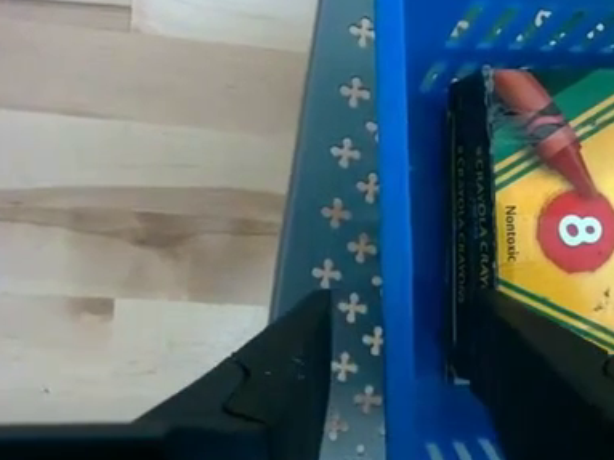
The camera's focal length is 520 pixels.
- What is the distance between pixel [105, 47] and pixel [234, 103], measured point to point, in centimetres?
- My estimate is 6.8 centimetres.
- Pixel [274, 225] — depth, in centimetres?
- Approximately 27.4 centimetres.
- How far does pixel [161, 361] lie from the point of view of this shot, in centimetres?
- Approximately 27.4 centimetres.
